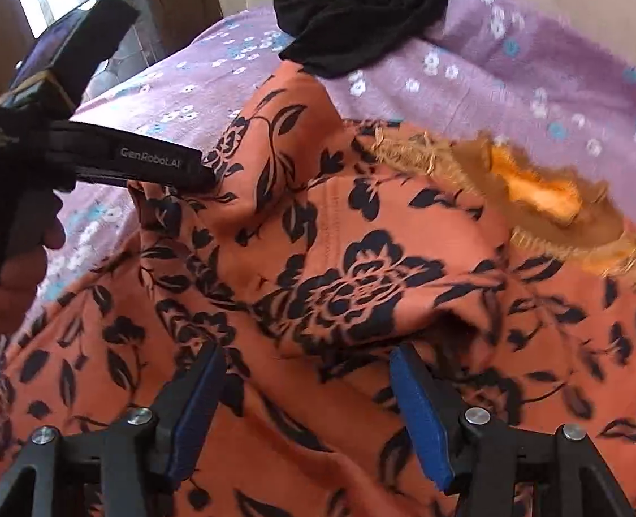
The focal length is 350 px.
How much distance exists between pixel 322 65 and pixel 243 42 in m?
0.235

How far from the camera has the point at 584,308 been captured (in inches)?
6.44

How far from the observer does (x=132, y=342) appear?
0.171m

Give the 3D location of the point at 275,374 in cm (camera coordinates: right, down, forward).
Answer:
(-2.0, 5.6, 16.0)

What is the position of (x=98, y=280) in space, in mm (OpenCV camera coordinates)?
(-145, 15, 197)

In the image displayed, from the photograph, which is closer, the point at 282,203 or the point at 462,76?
the point at 282,203

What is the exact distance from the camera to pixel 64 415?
14.1 centimetres

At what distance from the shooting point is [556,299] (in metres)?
0.171

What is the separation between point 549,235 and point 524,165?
0.074 meters

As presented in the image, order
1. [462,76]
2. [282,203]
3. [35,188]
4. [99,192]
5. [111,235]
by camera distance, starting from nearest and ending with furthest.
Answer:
[35,188], [282,203], [111,235], [99,192], [462,76]

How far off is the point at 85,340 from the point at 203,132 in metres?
0.252

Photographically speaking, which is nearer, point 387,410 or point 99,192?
point 387,410

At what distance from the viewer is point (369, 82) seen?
377mm

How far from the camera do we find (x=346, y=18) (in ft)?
1.316

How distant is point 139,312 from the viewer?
0.185 metres

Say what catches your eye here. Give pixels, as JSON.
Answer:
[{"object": "orange garment", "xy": [355, 285]}]

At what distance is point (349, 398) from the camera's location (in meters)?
0.153
